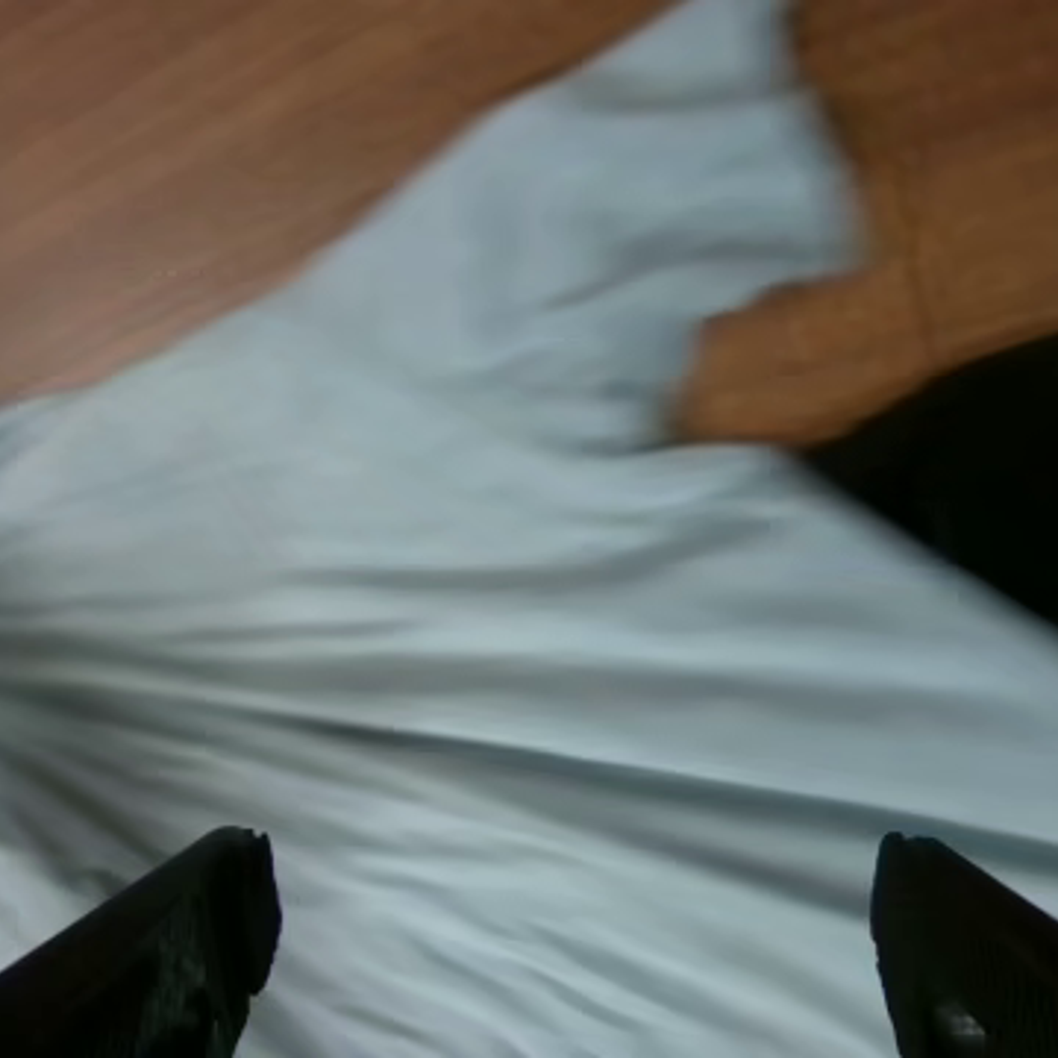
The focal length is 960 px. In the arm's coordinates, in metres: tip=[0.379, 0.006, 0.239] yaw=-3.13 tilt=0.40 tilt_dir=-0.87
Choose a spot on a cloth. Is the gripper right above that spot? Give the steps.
Cloth: pixel (324, 589)
Where the gripper would land: (761, 540)
Gap right in the image ≈ -0.173 m
Gap up in the image ≈ -0.027 m
Image right, in the arm's axes = (cos(yaw), sin(yaw)) = (cos(-3.13), sin(-3.13)) = (-1.000, -0.012)
Image up, in the arm's axes = (-sin(yaw), cos(yaw)) = (0.012, -1.000)
Move = gap right × image right + gap up × image up = -0.173 × (-1.000, -0.012) + (-0.027) × (0.012, -1.000) = (0.173, 0.029) m
Goal = tip + move = (0.379, 0.006) + (0.173, 0.029) = (0.552, 0.035) m
Length of the move = √(0.173² + 0.029²) = 0.175 m
Lined up (within 0.02 m)? 0.175 ≥ 0.02, so no
